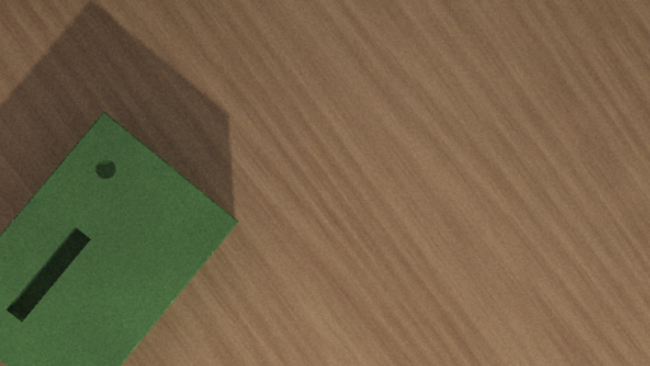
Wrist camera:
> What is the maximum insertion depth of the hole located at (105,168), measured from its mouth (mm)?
3
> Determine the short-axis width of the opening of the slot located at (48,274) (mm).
7
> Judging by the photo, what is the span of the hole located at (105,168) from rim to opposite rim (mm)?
7
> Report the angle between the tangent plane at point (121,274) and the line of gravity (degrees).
90
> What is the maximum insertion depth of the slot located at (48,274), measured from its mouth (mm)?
13
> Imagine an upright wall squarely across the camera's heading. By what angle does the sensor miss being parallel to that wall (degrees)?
81
